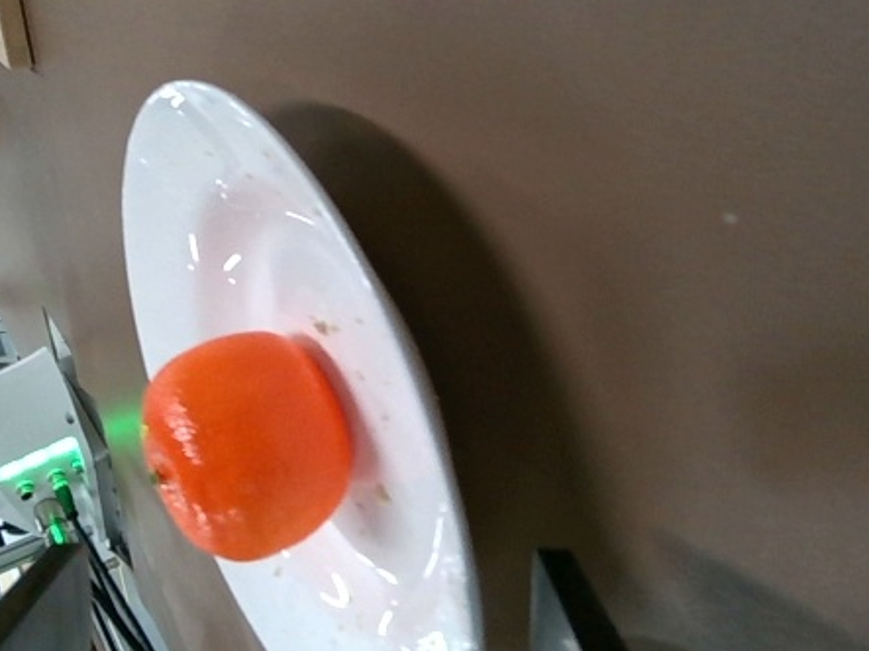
[request] If the orange seen at (248, 434) were nudged toward the picture's centre line, which way would it travel, left or right?
A) right
B) left
[reply] A) right
[request] Moving the orange seen at (248, 434) away from the photo's centre by pulling: which side is the puller on, left or right?
A) left
B) right
[reply] A) left
